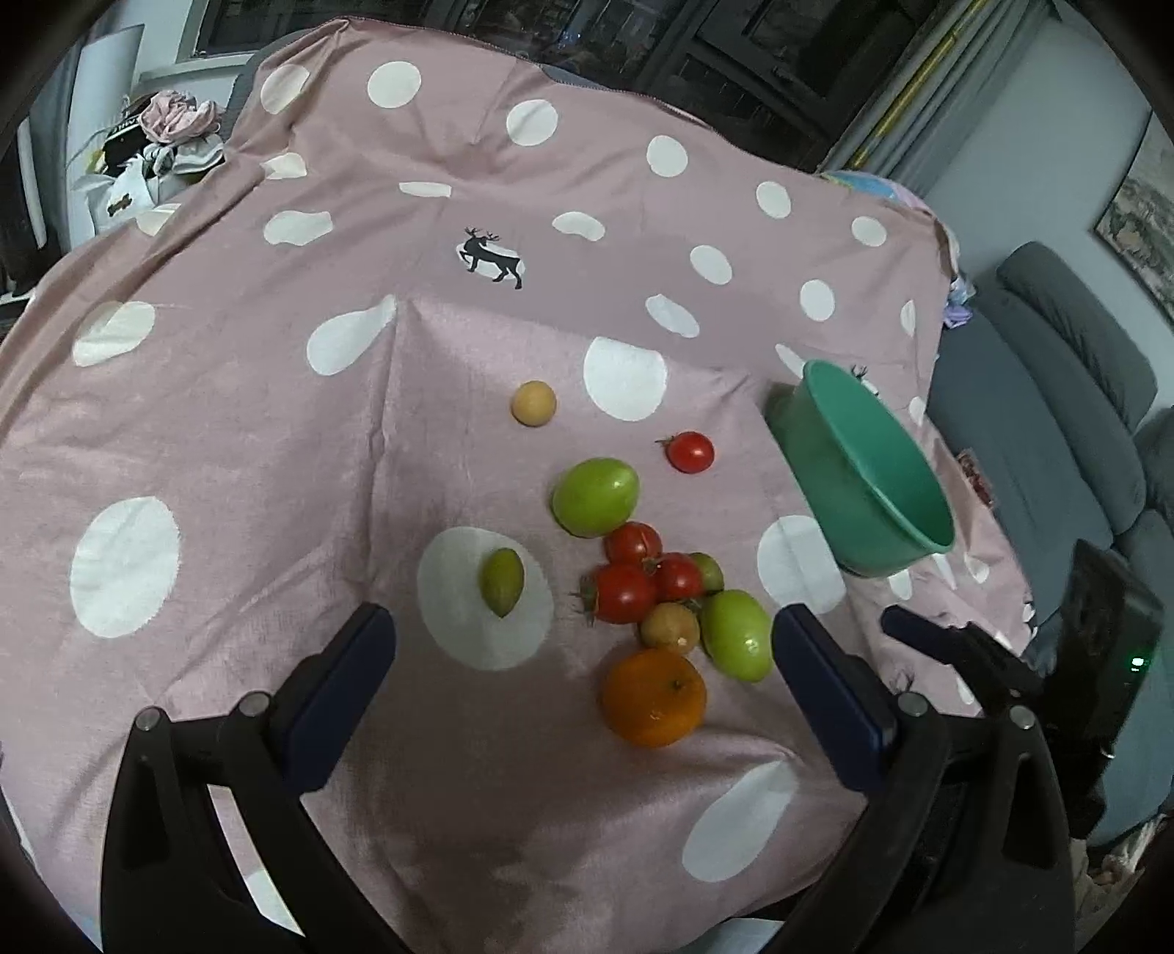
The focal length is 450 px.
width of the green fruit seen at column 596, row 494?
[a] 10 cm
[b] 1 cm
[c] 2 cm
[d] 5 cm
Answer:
[d]
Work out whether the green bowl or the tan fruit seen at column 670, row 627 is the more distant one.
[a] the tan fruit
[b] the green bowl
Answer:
[b]
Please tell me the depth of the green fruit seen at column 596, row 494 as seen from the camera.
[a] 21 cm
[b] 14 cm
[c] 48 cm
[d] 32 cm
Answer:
[a]
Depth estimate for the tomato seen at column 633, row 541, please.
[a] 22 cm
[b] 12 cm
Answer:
[a]
